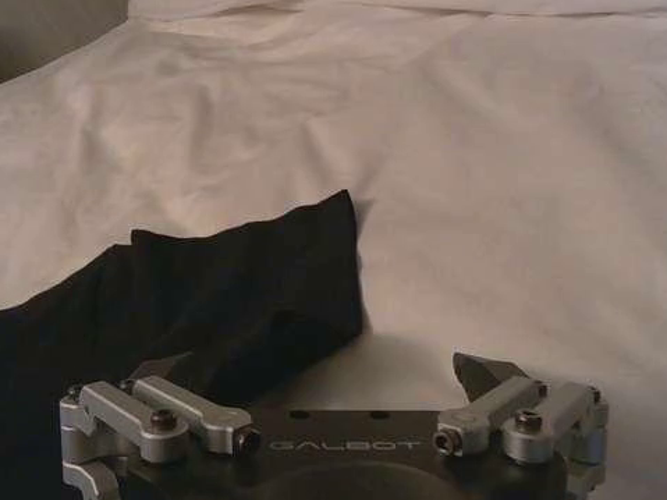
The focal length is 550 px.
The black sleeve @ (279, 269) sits 32.1 centimetres from the camera.
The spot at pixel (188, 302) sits 32.9 centimetres from the camera.
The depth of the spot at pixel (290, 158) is 41.8 centimetres.
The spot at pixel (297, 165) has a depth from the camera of 40.4 centimetres.
